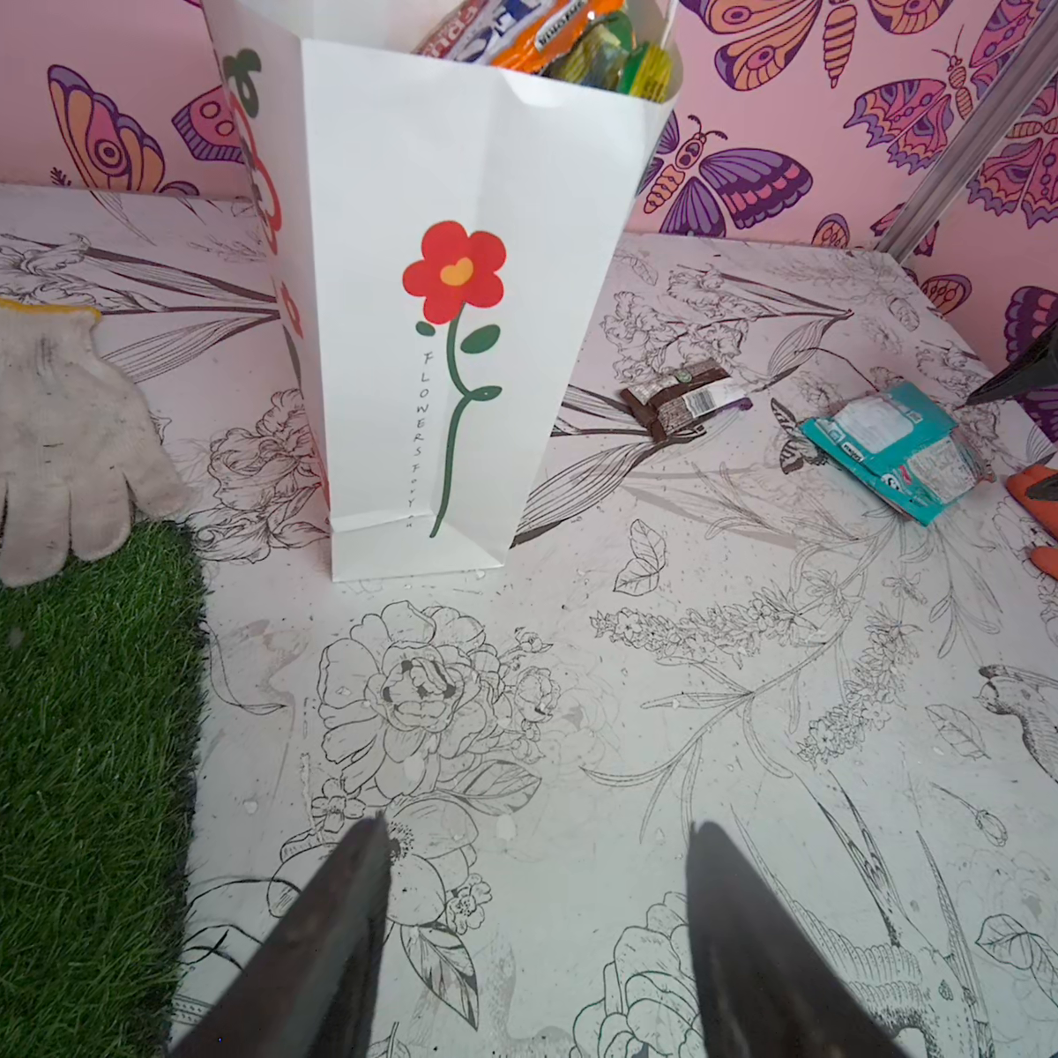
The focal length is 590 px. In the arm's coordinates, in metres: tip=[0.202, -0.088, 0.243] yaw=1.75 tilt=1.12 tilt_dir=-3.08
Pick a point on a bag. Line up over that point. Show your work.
Bag: at (364, 274)
Going straight down, the gripper lands at: (402, 949)
Offset right in the image ≈ -0.053 m
Offset up in the image ≈ 0.177 m
Image right, in the arm's axes = (cos(yaw), sin(yaw)) = (cos(1.75), sin(1.75)) = (-0.178, 0.984)
Image up, in the arm's axes = (-sin(yaw), cos(yaw)) = (-0.984, -0.178)
Move = offset right × image right + offset up × image up = -0.053 × (-0.178, 0.984) + 0.177 × (-0.984, -0.178) = (-0.165, -0.084) m
New position = tip + move = (0.202, -0.088) + (-0.165, -0.084) = (0.037, -0.172) m
Distance to move = √((-0.165)² + (-0.084)²) = 0.185 m
Lined up before moving (within 0.02 m)? 0.185 ≥ 0.02, so no
